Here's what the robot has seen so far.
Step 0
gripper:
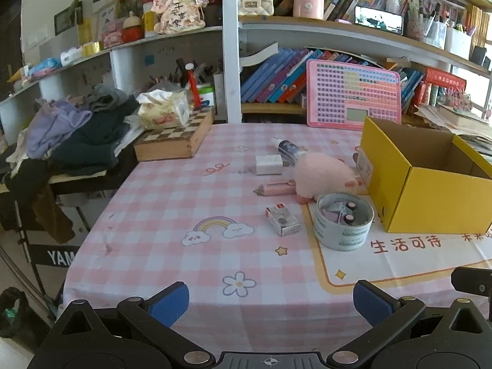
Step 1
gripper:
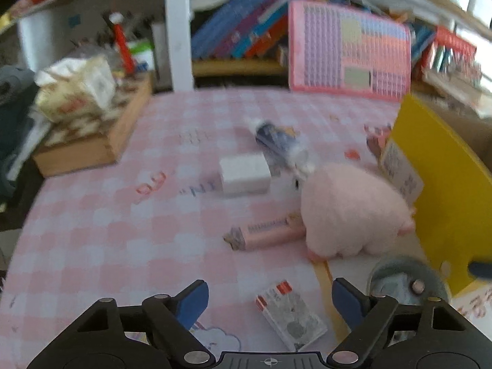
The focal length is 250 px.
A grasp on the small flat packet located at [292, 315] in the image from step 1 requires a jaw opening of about 3 centimeters.
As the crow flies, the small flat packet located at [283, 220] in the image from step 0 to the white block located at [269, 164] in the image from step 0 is 16 centimeters.
